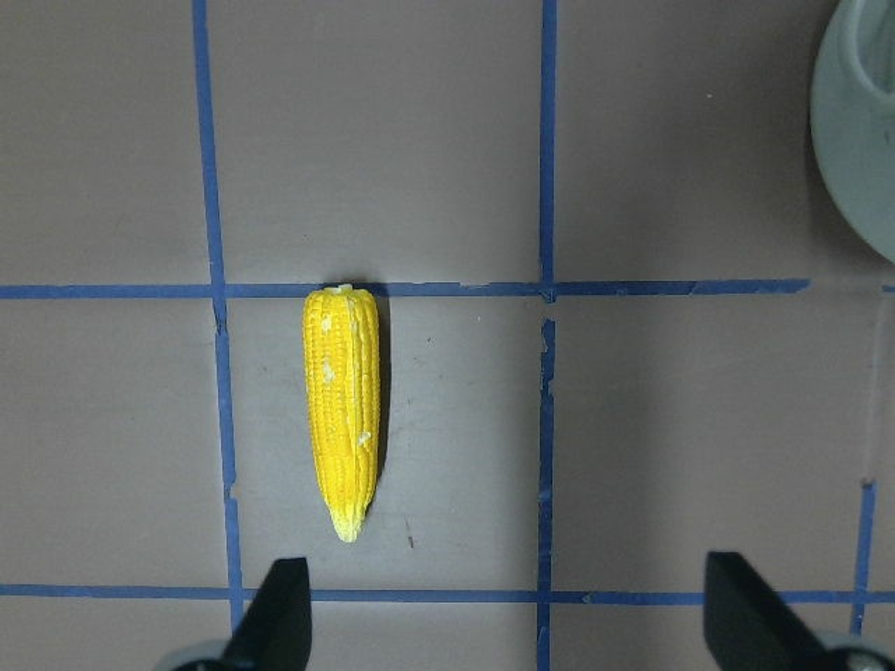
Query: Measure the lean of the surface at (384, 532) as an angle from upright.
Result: 90°
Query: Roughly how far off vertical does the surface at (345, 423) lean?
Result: 80°
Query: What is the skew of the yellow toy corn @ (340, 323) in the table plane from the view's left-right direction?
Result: 89°
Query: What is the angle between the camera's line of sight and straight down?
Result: 9°
